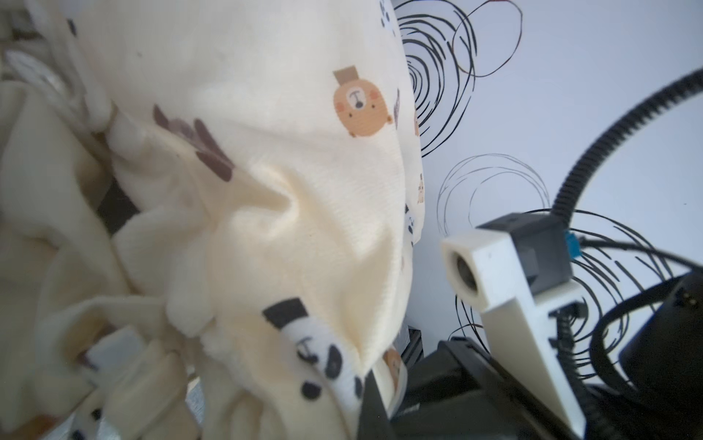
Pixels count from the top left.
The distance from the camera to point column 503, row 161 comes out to 44.3 centimetres.
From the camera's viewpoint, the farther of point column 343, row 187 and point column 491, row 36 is point column 491, row 36.
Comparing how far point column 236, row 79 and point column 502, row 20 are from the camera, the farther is point column 502, row 20.
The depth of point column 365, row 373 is 8.3 centimetres.
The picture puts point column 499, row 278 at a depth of 10.2 centimetres.
